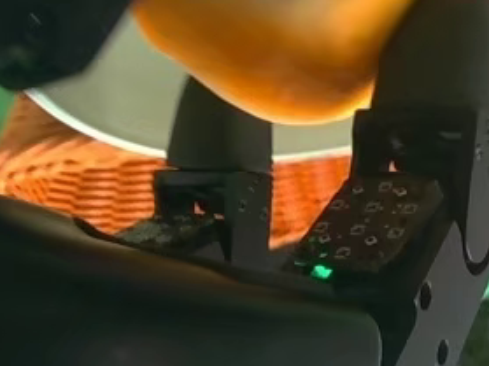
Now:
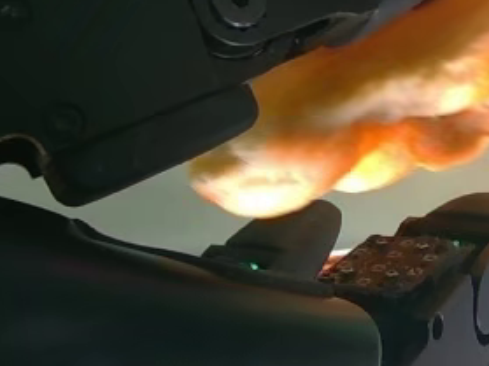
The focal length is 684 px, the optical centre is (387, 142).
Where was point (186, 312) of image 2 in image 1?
on the gripper
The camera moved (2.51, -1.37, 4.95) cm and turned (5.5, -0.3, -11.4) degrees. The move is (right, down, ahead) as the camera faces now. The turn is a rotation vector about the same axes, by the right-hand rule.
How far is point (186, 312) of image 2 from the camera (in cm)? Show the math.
Same point in image 1: it moves with the camera, so can't triangulate
Depth ≈ 6.3 cm
